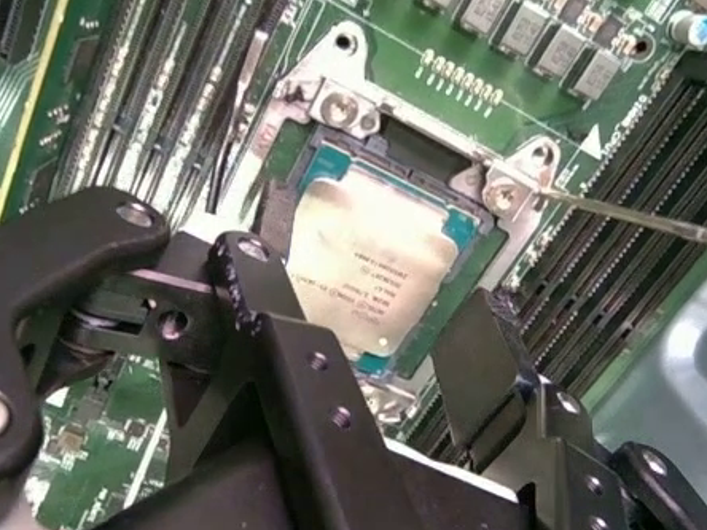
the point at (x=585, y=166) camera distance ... 16 cm
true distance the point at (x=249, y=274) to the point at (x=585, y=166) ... 10 cm
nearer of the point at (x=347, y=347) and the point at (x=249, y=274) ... The point at (x=249, y=274)
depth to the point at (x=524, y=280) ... 17 cm
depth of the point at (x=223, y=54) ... 15 cm
